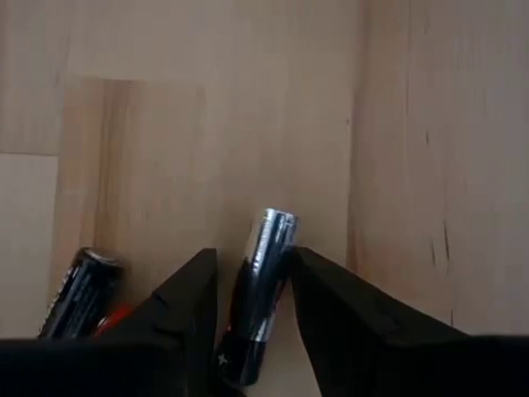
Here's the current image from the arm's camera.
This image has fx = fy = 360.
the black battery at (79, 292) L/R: Left.
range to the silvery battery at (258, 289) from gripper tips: 1.1 cm.
